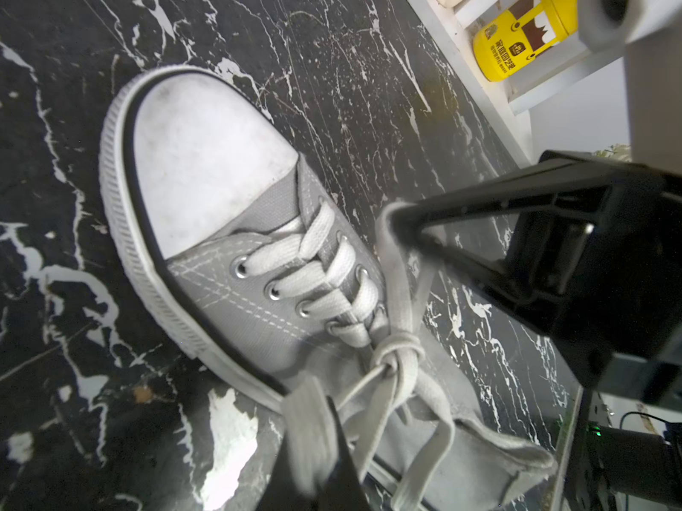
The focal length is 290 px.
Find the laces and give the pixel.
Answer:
(283, 254)

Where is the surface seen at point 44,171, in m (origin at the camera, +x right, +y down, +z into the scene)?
(-0.105, -0.028, 0.091)

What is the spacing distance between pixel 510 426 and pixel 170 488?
0.287m

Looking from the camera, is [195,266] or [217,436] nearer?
[195,266]

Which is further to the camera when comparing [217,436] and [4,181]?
[217,436]

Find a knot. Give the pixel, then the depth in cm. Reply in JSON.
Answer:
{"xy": [396, 349], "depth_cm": 12.7}

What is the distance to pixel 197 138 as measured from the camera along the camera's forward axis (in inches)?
3.67

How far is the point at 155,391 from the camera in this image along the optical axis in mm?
102

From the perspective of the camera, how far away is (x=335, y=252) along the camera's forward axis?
0.391ft

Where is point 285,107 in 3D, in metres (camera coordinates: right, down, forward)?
(-0.036, -0.088, 0.176)

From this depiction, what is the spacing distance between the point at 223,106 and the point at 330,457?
109mm

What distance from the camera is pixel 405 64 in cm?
30.0

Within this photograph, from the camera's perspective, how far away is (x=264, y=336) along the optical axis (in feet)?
0.364

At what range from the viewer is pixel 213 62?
147 millimetres

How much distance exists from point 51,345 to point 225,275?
5.8cm

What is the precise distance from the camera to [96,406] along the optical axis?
9.0 cm

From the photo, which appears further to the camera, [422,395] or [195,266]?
[422,395]

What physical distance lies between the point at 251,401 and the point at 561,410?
0.403 meters

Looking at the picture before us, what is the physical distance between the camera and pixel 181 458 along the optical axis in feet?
0.341
